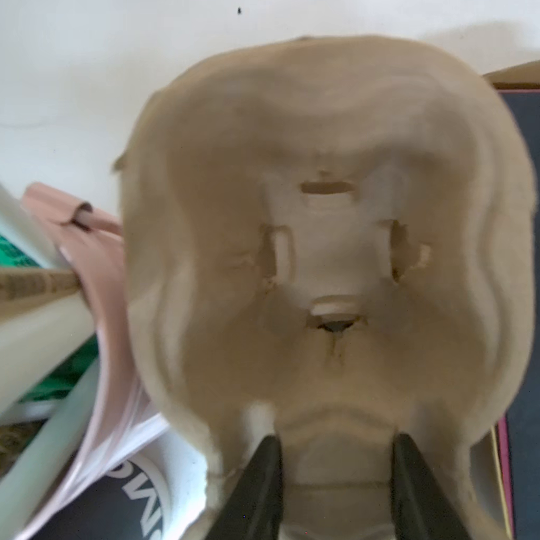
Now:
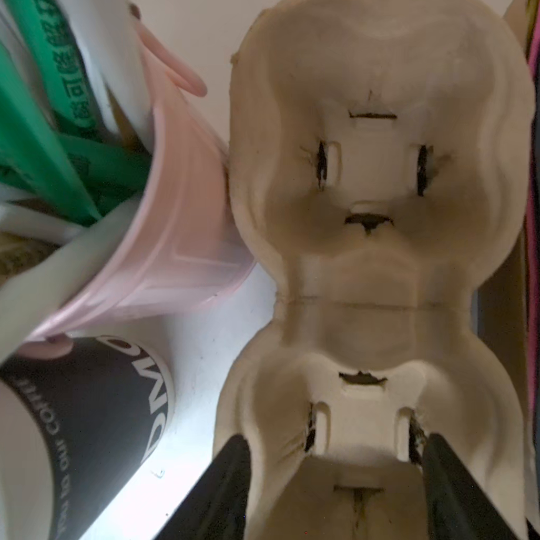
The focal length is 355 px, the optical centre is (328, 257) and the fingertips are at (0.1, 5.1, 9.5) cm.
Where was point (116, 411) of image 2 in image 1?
out of view
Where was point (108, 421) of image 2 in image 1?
out of view
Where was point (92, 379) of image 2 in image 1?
[81, 525]
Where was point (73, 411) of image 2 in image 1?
out of view
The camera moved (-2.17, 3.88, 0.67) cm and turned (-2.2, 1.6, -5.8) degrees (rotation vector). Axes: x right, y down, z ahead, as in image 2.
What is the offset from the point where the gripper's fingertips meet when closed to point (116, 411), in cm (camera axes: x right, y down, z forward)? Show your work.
In image 1: out of view, so can't triangulate
Depth by eye ≈ 13.3 cm
Right of the camera ≈ -8.0 cm
Down from the camera ≈ 5.4 cm
From the fingertips = (right, down, depth) - fingertips = (-8.0, 5.4, 13.3) - (0.1, 5.1, 9.5) = (-8.1, 0.3, 3.8) cm
Between the fingers? no
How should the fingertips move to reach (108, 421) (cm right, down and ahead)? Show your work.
In image 1: out of view, so can't triangulate
Depth by eye ≈ 12.6 cm
Right of the camera ≈ -7.9 cm
Down from the camera ≈ 5.5 cm
From the fingertips = (right, down, depth) - fingertips = (-7.9, 5.5, 12.6) - (0.1, 5.1, 9.5) = (-8.0, 0.4, 3.1) cm
Between the fingers? no
